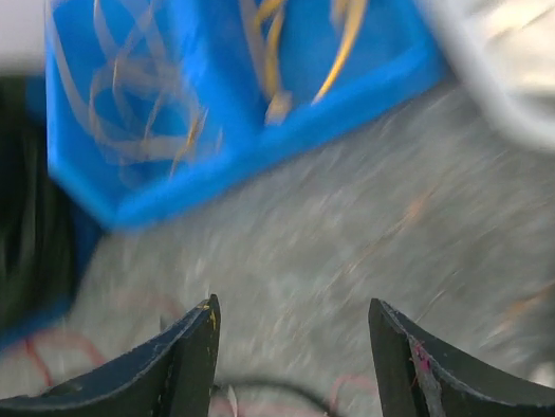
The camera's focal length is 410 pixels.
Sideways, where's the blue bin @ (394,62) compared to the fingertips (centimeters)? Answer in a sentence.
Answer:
The horizontal offset in the image from the tool tip to the blue bin @ (394,62) is 6.9 cm right.
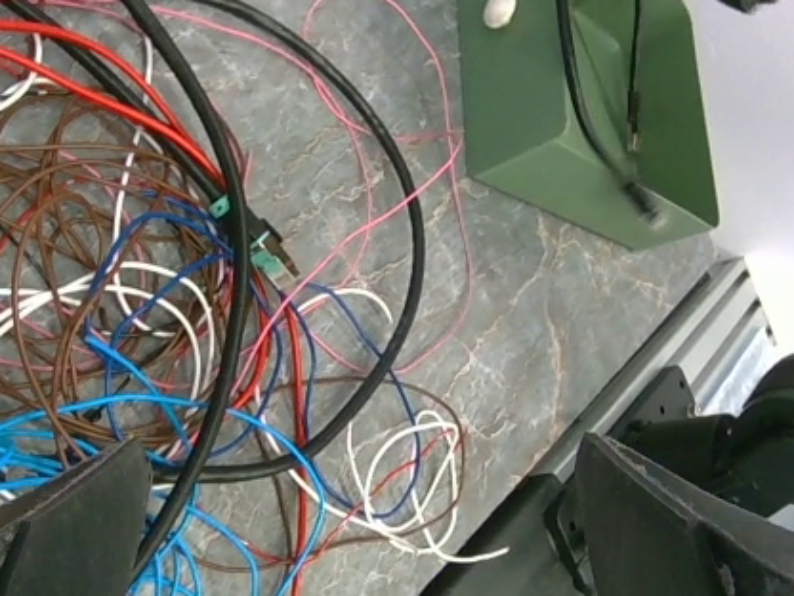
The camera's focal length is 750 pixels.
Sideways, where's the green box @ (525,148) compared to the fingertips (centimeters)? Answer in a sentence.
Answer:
The horizontal offset in the image from the tool tip to the green box @ (525,148) is 8.6 cm right.
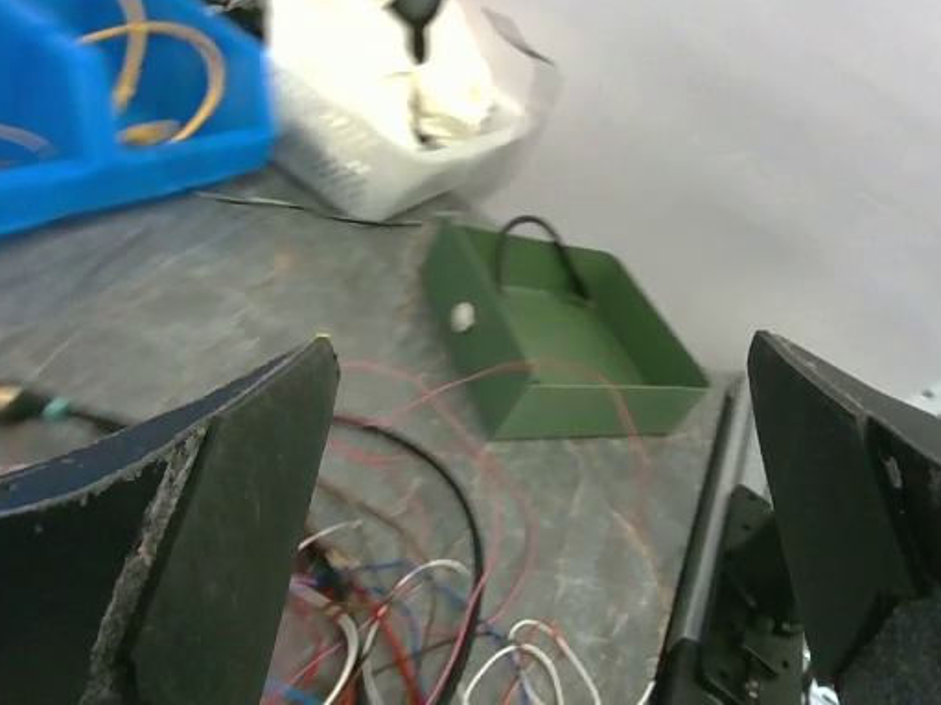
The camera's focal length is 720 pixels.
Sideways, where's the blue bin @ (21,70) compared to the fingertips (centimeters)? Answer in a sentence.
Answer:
The horizontal offset in the image from the tool tip to the blue bin @ (21,70) is 32.0 cm left.
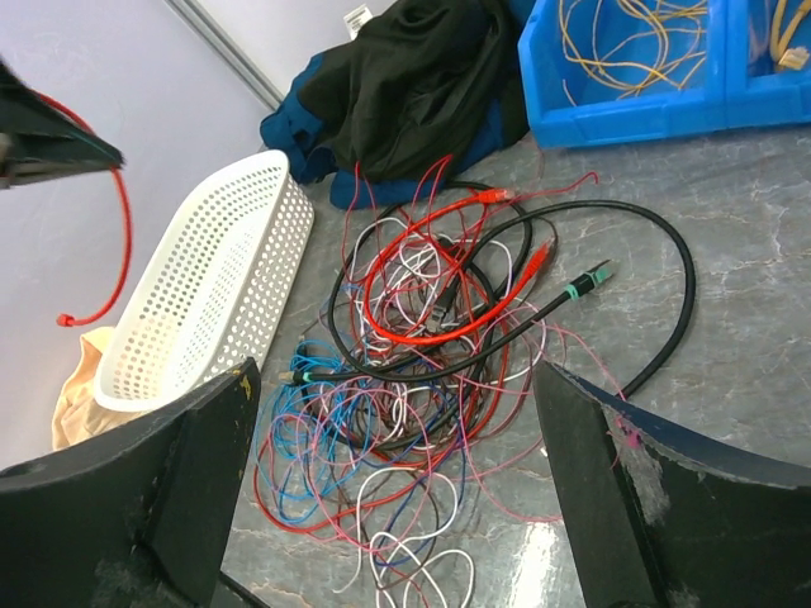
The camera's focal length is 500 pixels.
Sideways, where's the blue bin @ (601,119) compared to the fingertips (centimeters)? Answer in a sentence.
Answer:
The horizontal offset in the image from the tool tip to the blue bin @ (601,119) is 16.9 cm right.
